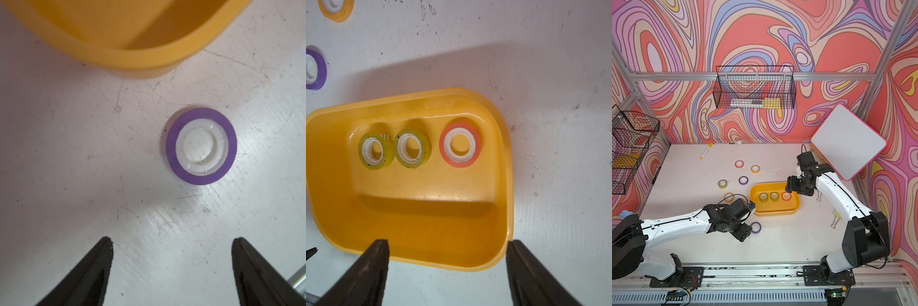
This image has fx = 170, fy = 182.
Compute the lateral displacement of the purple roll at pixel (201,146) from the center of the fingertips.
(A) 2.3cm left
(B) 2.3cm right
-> (B) 2.3cm right
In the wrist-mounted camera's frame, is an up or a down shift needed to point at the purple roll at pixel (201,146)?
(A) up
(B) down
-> (A) up
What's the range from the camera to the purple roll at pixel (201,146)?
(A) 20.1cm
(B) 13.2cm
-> (B) 13.2cm
